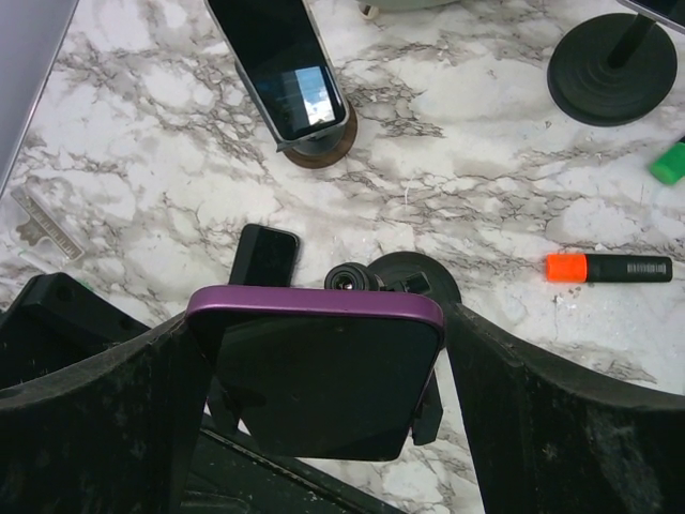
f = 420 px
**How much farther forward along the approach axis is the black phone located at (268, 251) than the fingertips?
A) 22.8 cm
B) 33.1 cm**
A) 22.8 cm

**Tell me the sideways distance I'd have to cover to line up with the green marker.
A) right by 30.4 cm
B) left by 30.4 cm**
A) right by 30.4 cm

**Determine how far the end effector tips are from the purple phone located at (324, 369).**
2.0 cm

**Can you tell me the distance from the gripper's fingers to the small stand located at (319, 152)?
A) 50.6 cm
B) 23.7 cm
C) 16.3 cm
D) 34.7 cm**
D) 34.7 cm

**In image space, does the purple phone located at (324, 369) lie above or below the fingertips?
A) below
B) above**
A) below

